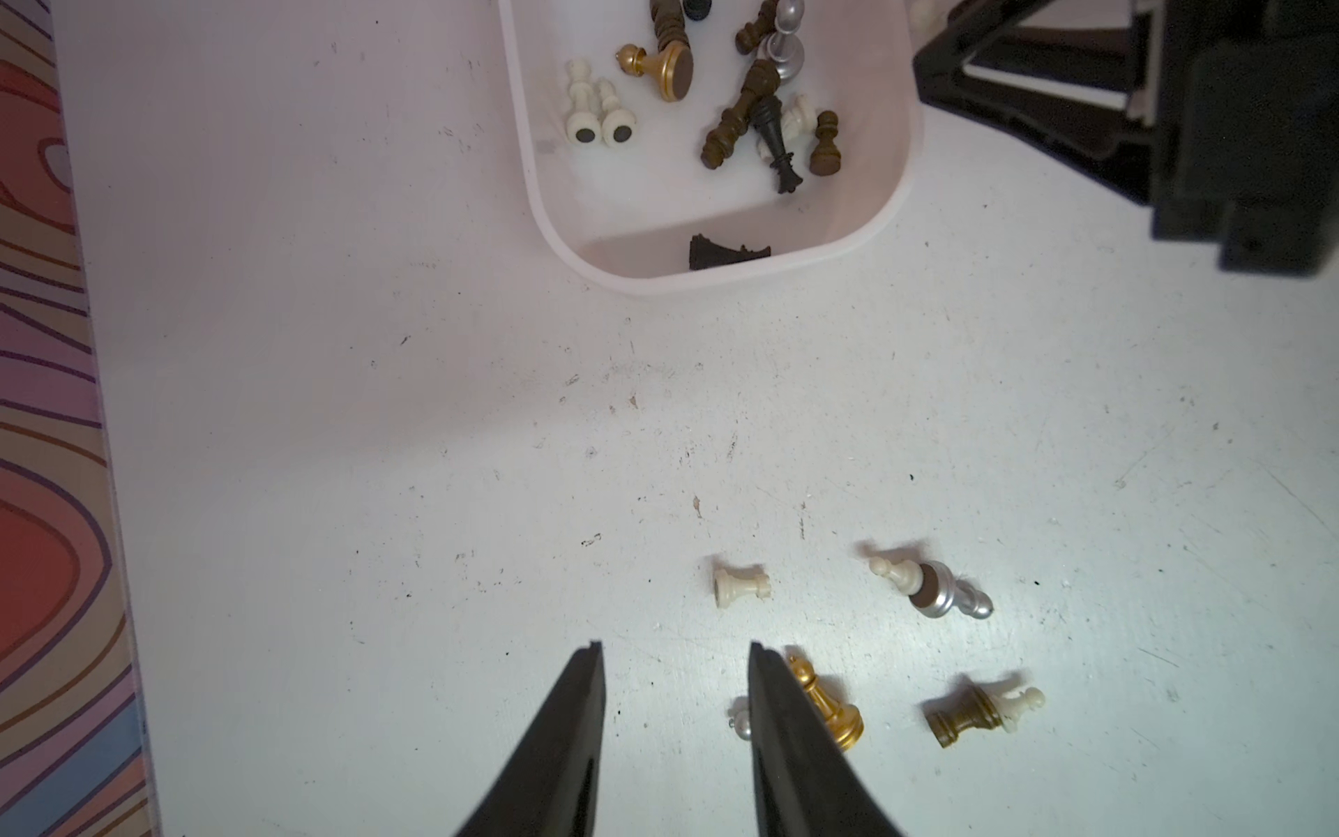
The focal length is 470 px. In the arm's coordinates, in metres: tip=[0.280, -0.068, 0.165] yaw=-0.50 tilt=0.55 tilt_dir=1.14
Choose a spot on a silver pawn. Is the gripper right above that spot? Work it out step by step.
Silver pawn: at (783, 50)
Where the gripper would land: (684, 537)
Error right in the picture ≈ 0.054 m
Error up in the picture ≈ 0.236 m
Picture right, in the arm's axes = (cos(yaw), sin(yaw)) = (cos(-0.50), sin(-0.50)) = (0.878, -0.479)
Picture up, in the arm's axes = (-sin(yaw), cos(yaw)) = (0.479, 0.878)
Move = error right · picture right + error up · picture up = 0.054 · (0.878, -0.479) + 0.236 · (0.479, 0.878) = (0.160, 0.181) m
New position = tip + move = (0.280, -0.068) + (0.160, 0.181) = (0.440, 0.113) m
Length of the move = √(0.160² + 0.181²) = 0.242 m
Lined up (within 0.02 m)? 0.242 ≥ 0.02, so no
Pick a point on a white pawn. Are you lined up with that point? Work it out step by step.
White pawn: at (616, 126)
Where the gripper would land: (684, 537)
Error right in the picture ≈ -0.035 m
Error up in the picture ≈ 0.206 m
Picture right, in the arm's axes = (cos(yaw), sin(yaw)) = (cos(-0.50), sin(-0.50)) = (0.878, -0.479)
Picture up, in the arm's axes = (-sin(yaw), cos(yaw)) = (0.479, 0.878)
Move = error right · picture right + error up · picture up = -0.035 · (0.878, -0.479) + 0.206 · (0.479, 0.878) = (0.068, 0.198) m
New position = tip + move = (0.280, -0.068) + (0.068, 0.198) = (0.348, 0.130) m
Length of the move = √(0.068² + 0.198²) = 0.209 m
Lined up (within 0.02 m)? 0.209 ≥ 0.02, so no
